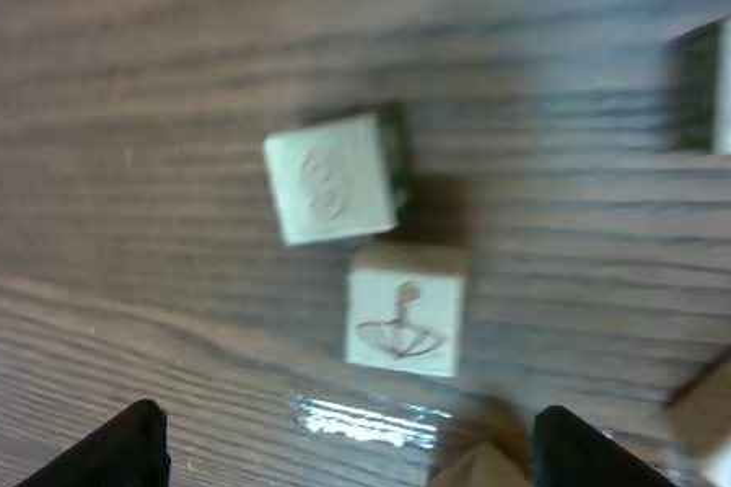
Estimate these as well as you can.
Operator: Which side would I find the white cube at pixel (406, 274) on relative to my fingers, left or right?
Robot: right
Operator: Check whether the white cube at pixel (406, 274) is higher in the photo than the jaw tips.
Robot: yes
